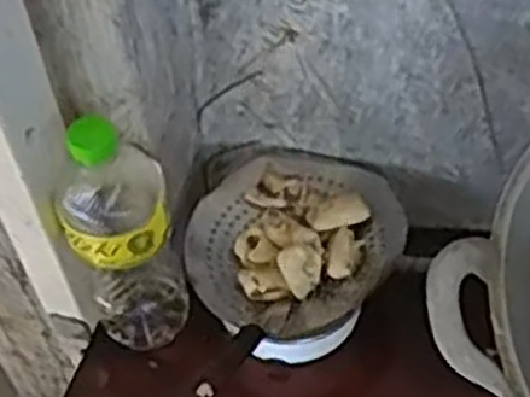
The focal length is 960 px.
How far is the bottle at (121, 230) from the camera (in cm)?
71.5
